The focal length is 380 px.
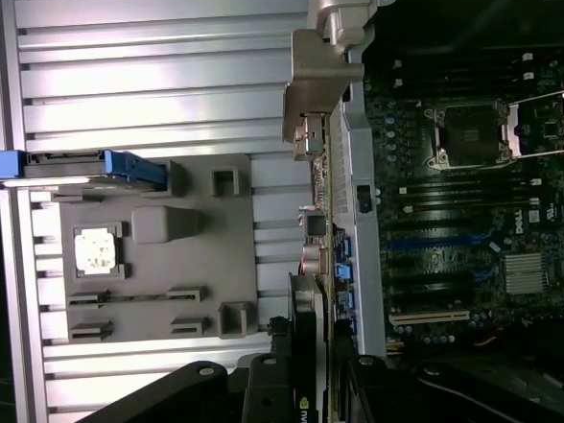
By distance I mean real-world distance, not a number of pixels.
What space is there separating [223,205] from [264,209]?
4.7cm

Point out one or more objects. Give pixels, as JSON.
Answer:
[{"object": "gpu", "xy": [316, 235]}]

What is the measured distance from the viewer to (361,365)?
10.4cm

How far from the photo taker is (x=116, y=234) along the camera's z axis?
418 millimetres

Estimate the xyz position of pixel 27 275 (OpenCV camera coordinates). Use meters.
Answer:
(-0.295, 0.075, 0.438)

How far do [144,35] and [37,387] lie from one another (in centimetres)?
42.7

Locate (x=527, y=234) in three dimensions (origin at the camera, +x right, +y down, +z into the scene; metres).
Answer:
(0.276, 0.026, 0.414)

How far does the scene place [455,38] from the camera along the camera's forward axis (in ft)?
1.270

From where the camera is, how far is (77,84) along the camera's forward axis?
0.441 metres

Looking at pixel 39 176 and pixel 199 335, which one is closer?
pixel 39 176

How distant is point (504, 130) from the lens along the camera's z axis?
16.13 inches

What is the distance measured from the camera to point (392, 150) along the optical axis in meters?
0.414

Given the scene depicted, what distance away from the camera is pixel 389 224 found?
415 millimetres

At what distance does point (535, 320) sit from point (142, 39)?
55.0 cm

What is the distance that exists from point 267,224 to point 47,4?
14.10 inches

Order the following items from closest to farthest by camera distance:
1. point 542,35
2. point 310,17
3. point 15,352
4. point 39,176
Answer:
point 39,176
point 310,17
point 542,35
point 15,352

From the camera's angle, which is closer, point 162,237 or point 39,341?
point 162,237

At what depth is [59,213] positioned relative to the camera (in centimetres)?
43.0
